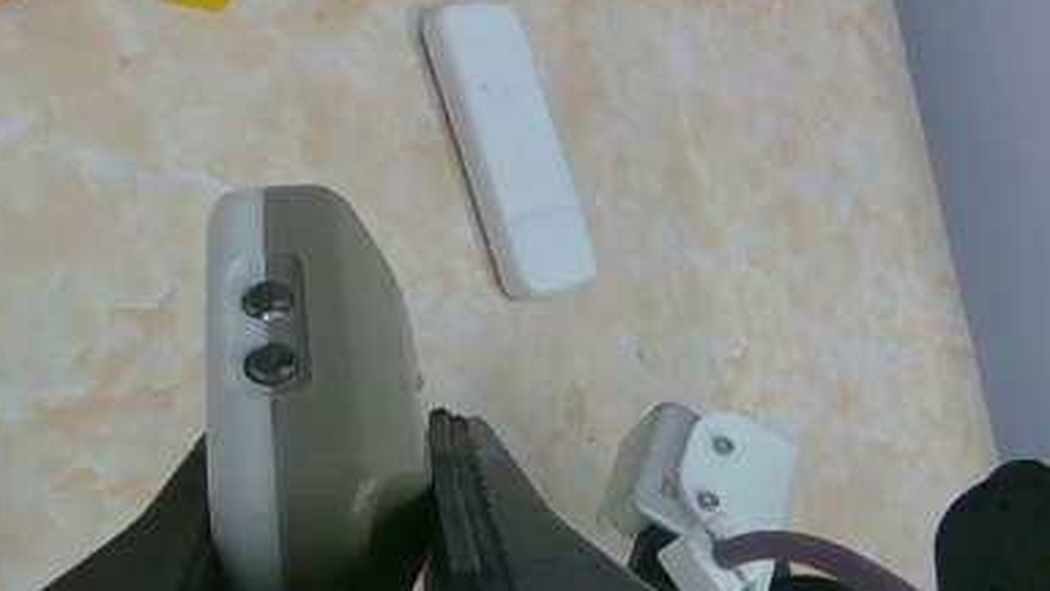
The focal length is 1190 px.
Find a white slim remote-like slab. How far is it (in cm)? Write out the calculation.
Location: (474, 34)
Opposite edges: (464, 6), (555, 290)
Apparent span = √((555 − 464)² + (290 − 6)²) = 298 px
Actual span ≈ 13.2 cm
Depth = focal length × actual span ÷ apparent span = 1190 × 13.2 ÷ 298 = 52.7 cm
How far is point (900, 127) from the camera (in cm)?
82.5
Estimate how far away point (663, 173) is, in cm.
62.0
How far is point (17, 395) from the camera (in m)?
0.366
